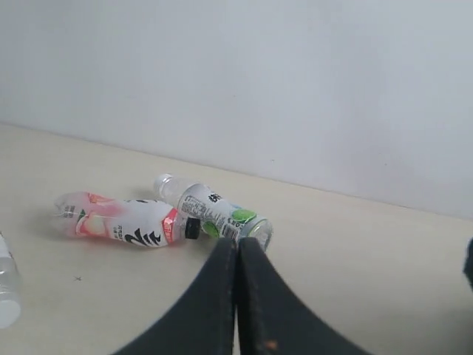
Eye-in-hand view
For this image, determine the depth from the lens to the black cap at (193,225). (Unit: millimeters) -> Its depth is about 529 millimeters.
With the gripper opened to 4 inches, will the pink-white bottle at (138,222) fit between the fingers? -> Yes
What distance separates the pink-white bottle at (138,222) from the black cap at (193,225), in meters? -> Roughly 0.077 meters.
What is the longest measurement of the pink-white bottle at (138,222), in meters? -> I make the pink-white bottle at (138,222) about 0.203 meters.
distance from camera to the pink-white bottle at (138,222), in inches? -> Close to 19.9 inches.
